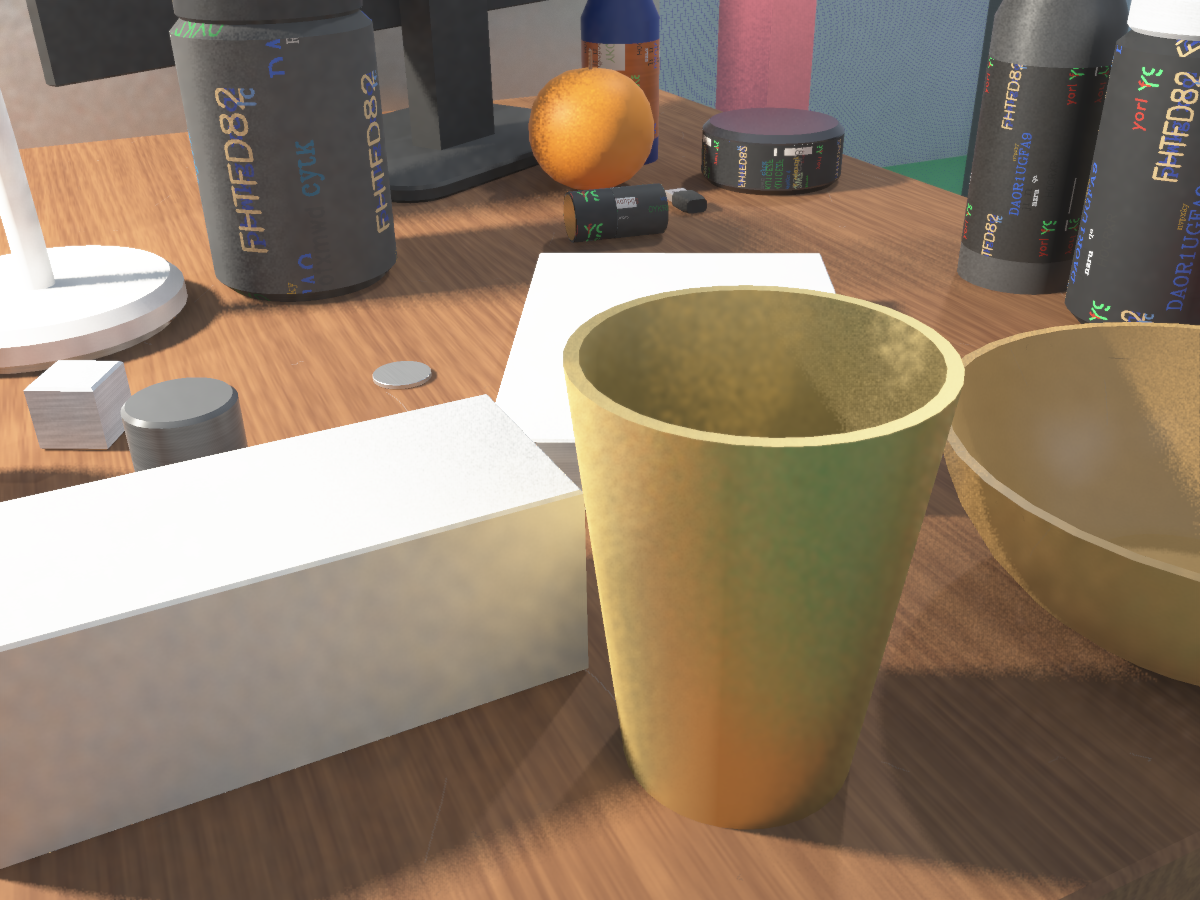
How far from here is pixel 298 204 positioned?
1.564 ft

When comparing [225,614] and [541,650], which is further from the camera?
[541,650]

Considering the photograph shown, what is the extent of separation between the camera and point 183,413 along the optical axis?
0.32m

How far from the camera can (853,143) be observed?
4.22 metres

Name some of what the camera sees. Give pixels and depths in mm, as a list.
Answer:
- plug (687, 200): 612 mm
- cube (78, 404): 370 mm

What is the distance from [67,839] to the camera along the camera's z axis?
0.739ft

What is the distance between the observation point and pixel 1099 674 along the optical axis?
0.885ft

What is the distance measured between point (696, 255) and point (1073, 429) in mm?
194

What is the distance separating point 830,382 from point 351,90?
0.32 m

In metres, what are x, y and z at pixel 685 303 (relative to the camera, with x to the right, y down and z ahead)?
(0.018, -0.031, 0.234)

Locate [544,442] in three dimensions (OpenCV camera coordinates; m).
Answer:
(-0.017, -0.002, 0.329)

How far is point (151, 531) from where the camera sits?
0.24 m

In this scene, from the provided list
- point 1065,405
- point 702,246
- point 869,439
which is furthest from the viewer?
point 702,246

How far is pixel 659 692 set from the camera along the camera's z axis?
0.21m

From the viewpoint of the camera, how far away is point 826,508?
0.594 ft

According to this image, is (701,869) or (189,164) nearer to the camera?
(701,869)

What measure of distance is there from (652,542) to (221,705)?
4.00 inches

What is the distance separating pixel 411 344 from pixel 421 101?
1.017ft
